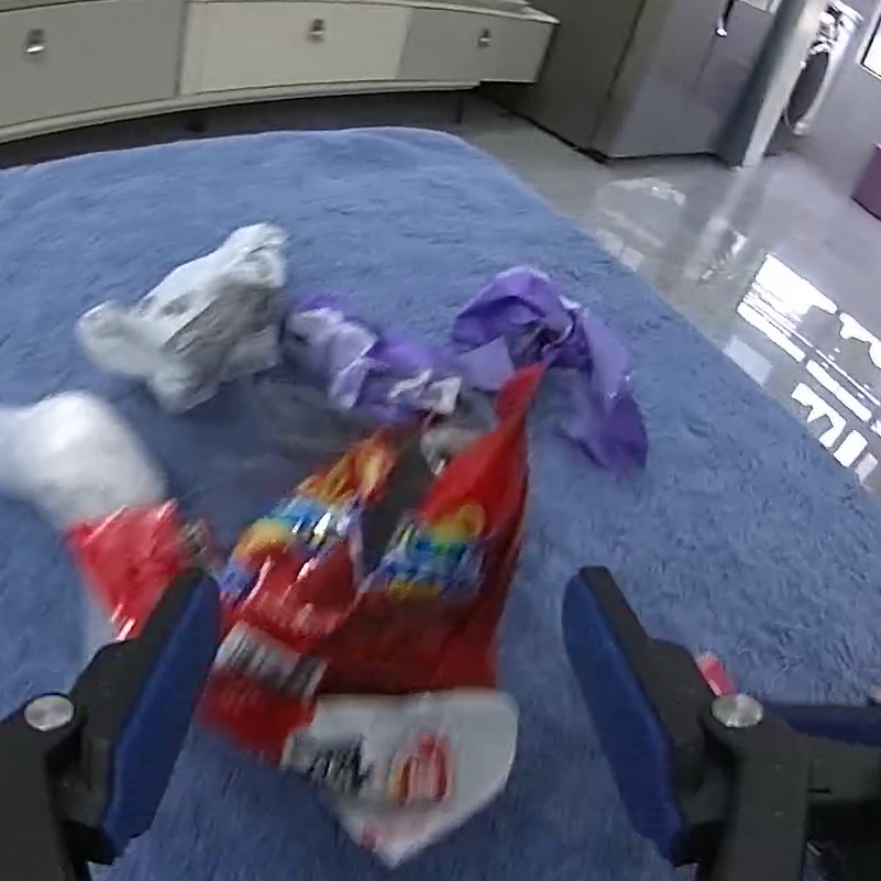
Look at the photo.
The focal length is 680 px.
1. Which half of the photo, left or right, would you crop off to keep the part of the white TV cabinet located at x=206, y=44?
right
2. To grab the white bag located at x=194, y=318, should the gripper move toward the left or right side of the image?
left
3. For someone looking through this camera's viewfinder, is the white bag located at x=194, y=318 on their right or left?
left
